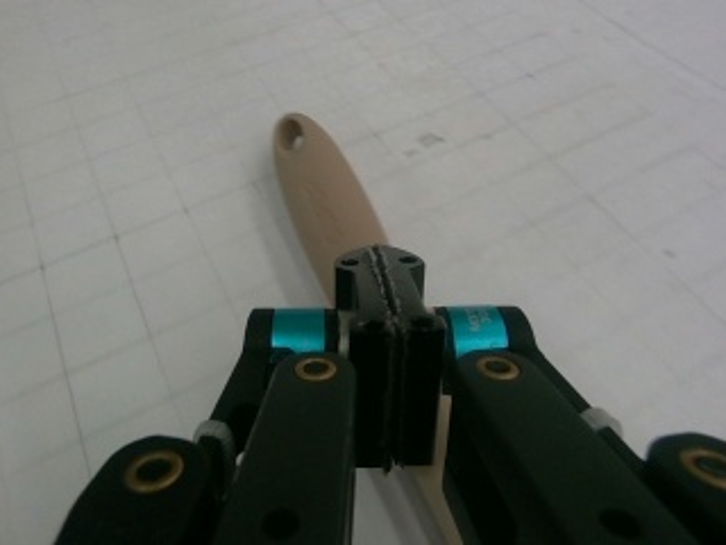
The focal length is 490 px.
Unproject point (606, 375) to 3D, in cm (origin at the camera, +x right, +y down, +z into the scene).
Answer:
(6.2, 2.7, 13.2)

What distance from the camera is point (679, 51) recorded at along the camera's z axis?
0.687 feet

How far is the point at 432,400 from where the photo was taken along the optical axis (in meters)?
0.075

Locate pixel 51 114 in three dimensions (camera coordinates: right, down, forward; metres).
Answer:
(-0.121, -0.061, 0.180)

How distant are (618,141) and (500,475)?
0.525ft

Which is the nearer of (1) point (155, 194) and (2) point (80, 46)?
(1) point (155, 194)

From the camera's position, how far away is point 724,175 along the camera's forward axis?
0.563 ft

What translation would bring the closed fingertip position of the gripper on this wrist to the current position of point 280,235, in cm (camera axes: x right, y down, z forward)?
(-2.6, -1.8, 4.0)

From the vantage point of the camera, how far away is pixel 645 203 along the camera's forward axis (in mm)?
164

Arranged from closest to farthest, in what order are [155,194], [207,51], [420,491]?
[420,491] < [155,194] < [207,51]

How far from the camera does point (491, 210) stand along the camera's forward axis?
160 mm

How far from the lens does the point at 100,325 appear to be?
0.135m

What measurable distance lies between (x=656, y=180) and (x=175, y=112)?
0.171m

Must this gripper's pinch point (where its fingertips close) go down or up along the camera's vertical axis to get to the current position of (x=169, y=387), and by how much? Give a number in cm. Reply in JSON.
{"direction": "down", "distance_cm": 2.4}

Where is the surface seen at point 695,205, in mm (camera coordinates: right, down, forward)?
(105, -21, 164)

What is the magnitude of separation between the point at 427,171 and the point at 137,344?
0.349 ft

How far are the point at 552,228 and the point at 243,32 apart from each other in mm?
152

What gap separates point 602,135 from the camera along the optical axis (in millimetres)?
181

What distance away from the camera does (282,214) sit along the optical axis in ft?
0.515

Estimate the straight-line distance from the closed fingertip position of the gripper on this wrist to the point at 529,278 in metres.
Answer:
0.059

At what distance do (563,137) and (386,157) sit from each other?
0.209ft

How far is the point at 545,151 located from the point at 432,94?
0.155 feet

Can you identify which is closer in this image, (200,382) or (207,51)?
(200,382)

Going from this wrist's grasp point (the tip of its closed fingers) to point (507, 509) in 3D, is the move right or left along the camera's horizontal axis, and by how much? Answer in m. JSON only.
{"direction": "right", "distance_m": 0.017}

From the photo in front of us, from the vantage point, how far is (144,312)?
5.42 inches

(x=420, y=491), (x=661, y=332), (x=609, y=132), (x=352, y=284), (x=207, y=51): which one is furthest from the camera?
(x=207, y=51)

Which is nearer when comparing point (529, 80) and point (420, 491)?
point (420, 491)
